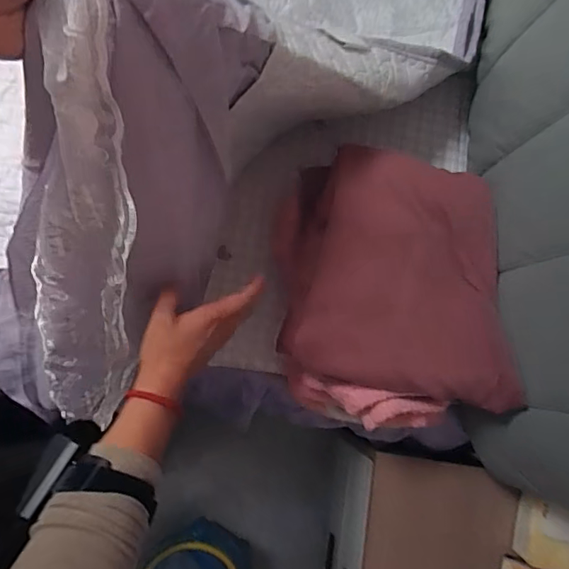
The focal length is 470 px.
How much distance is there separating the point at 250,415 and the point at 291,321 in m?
0.262

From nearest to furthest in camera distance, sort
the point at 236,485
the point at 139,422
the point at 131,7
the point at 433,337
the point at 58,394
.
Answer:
the point at 131,7, the point at 139,422, the point at 433,337, the point at 58,394, the point at 236,485

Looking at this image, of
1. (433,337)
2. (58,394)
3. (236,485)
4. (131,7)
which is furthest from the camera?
(236,485)

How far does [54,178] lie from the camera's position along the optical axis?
38.4 centimetres

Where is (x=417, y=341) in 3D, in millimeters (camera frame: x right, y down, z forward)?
(151, 64, 531)

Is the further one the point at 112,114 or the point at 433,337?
the point at 433,337

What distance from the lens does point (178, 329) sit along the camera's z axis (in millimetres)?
453

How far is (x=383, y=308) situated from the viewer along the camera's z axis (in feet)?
1.768

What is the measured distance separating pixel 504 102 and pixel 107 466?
2.214 feet

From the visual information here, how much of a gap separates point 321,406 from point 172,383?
304mm

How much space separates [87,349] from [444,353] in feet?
1.406

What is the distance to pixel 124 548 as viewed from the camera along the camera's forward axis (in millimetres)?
352

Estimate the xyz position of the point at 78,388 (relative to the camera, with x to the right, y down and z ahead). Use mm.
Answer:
(-275, 139, 628)

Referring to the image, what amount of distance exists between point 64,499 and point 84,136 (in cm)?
27.2

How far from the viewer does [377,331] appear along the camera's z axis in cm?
53.4

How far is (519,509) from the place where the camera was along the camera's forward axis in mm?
708

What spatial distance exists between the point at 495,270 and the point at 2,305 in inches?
26.31

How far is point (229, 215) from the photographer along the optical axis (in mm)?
749

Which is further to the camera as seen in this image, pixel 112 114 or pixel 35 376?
pixel 35 376

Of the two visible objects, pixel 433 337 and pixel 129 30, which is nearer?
pixel 129 30

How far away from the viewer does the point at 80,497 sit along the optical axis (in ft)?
1.173

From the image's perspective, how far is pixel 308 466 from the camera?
1.381 metres

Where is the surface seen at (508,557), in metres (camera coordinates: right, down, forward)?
(0.346, 0.421, 0.727)
